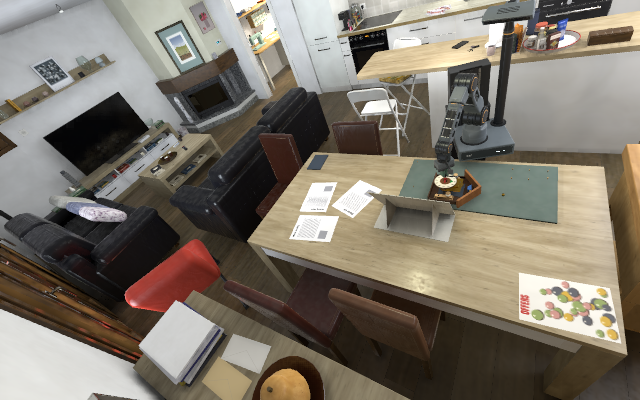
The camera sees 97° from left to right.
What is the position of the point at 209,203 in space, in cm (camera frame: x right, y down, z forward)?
(-101.3, 3.2, 259.7)

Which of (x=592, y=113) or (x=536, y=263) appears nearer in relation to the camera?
(x=536, y=263)

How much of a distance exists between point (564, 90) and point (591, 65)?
219 mm

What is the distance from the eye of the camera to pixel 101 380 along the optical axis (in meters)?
1.020

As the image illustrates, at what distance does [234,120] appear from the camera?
569.4 centimetres

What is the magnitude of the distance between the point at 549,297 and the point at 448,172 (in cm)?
70.0

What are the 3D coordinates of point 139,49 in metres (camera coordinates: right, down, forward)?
(-3.222, -2.687, 5.055)

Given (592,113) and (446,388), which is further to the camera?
(592,113)

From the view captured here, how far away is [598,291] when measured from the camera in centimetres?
113.7

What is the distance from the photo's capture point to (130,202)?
15.194 ft

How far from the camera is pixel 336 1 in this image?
4.197 meters

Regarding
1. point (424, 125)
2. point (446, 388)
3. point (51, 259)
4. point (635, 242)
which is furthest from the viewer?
point (424, 125)

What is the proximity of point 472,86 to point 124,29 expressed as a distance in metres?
5.844

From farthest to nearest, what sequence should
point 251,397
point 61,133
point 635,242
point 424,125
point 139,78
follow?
point 139,78
point 61,133
point 424,125
point 635,242
point 251,397

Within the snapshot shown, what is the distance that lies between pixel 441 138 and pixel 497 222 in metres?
0.529

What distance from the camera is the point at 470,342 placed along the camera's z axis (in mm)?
1800

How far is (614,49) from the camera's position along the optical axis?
1959 mm

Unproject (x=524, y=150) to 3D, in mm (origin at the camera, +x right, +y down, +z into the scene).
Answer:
(1991, -482, 2756)

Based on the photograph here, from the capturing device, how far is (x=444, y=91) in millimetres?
2700

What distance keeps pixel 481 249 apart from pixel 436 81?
73.84 inches

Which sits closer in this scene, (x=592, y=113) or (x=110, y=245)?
(x=592, y=113)

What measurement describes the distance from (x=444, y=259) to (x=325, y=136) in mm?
2781

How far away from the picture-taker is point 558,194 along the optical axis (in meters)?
1.488
